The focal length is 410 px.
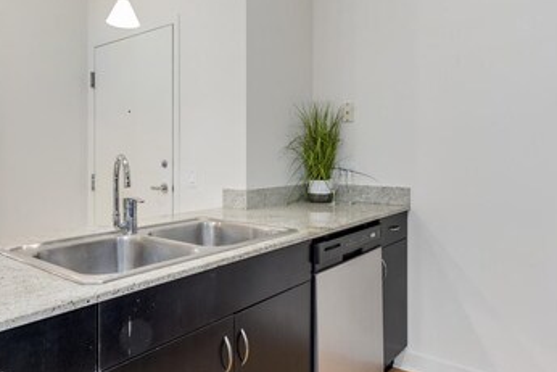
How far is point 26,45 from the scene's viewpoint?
2.80m

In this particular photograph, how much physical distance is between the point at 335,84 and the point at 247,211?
1.05 m

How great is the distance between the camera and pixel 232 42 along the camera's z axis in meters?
2.24

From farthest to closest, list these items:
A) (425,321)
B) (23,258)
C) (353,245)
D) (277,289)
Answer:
(425,321)
(353,245)
(277,289)
(23,258)

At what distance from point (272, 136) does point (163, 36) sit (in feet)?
3.25

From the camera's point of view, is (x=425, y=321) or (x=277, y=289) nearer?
(x=277, y=289)

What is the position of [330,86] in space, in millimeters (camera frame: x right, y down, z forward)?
(339, -659, 2648)

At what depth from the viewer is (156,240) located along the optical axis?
1510mm

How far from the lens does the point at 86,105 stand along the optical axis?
319 cm

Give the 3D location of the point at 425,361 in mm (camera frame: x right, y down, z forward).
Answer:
(815, 959, 2393)

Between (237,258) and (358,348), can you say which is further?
(358,348)

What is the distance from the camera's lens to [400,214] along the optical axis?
90.3 inches

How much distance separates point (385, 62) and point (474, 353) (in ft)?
5.44

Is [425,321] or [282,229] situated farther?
[425,321]

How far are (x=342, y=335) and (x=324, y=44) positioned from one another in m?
1.78

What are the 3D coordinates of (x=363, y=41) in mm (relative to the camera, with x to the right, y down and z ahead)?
(519, -901, 2490)

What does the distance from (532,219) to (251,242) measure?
1466 mm

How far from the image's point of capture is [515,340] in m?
2.13

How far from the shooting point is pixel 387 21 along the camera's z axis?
7.85 ft

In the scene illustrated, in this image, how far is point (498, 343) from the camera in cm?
217

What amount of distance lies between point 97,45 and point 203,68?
1.22m

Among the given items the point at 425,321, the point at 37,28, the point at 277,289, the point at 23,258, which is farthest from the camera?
the point at 37,28

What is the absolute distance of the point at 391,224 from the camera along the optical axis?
2.21 meters
